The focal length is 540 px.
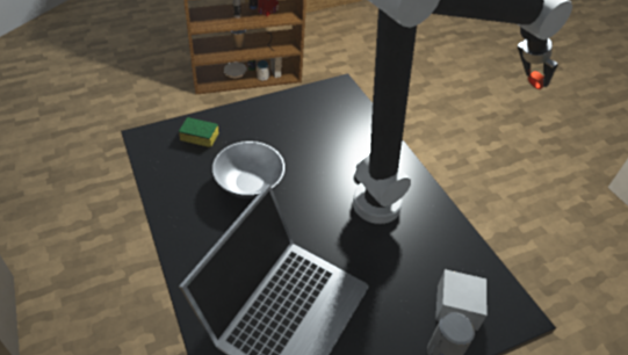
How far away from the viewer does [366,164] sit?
51.81 inches

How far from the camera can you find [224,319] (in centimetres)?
113.0

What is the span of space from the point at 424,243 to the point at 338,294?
10.51 inches

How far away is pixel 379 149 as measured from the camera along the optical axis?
1203mm

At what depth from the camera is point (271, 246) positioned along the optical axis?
1229mm

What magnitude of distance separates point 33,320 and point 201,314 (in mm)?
1384

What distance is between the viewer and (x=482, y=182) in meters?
2.739

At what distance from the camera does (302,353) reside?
1.128 metres

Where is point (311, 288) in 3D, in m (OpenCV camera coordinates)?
(-0.007, 0.248, 1.227)

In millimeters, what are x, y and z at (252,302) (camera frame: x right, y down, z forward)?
(-137, 274, 1195)

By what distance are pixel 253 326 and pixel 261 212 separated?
9.47 inches

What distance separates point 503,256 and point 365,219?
130.0cm

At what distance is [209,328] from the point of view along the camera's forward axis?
1.095 metres

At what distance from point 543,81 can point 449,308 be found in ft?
2.147

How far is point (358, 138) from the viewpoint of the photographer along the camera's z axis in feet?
5.174

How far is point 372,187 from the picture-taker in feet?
4.282

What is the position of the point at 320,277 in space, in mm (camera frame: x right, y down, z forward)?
(14, 228, 1248)
